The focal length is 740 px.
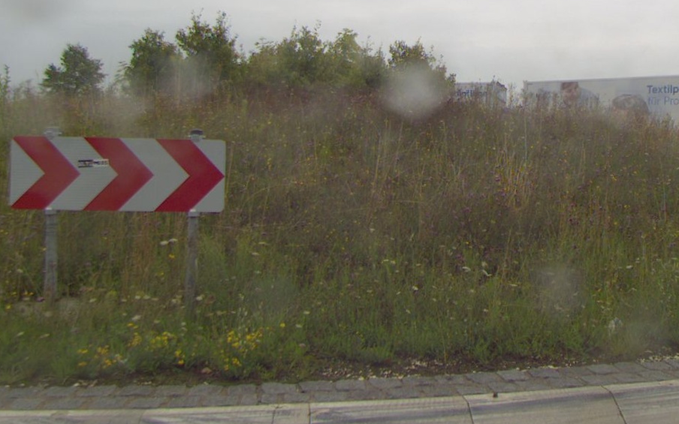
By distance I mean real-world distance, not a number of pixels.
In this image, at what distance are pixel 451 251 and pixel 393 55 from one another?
993 centimetres

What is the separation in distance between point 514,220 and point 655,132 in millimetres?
5674

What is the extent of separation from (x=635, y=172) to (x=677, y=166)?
0.78 metres

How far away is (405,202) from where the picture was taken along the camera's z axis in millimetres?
6737

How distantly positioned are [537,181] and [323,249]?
302 cm

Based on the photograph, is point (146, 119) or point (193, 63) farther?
point (193, 63)

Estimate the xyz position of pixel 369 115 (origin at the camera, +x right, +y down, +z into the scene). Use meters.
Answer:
(0.40, -1.21, 9.68)

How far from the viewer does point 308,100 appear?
10.1 m

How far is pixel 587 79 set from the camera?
84.2ft

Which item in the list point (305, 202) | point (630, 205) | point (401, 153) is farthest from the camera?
point (401, 153)

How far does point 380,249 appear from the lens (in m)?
6.16

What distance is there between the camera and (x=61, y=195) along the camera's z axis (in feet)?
17.7

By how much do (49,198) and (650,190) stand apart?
21.8 feet

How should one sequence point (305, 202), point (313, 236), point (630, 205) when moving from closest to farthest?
1. point (313, 236)
2. point (305, 202)
3. point (630, 205)

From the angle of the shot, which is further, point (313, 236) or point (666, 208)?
point (666, 208)

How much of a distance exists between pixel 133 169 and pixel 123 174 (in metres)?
0.08

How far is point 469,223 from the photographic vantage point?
6.84 metres

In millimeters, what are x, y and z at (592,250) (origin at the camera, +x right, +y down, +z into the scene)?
(2148, 317, 6208)

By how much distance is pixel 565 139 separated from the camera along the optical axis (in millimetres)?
10136

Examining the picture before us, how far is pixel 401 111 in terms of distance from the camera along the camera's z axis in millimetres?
10228

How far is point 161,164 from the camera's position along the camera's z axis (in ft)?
17.6

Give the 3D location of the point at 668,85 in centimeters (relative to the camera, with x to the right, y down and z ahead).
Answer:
(1088, -395, 2343)

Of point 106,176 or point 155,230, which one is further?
point 155,230
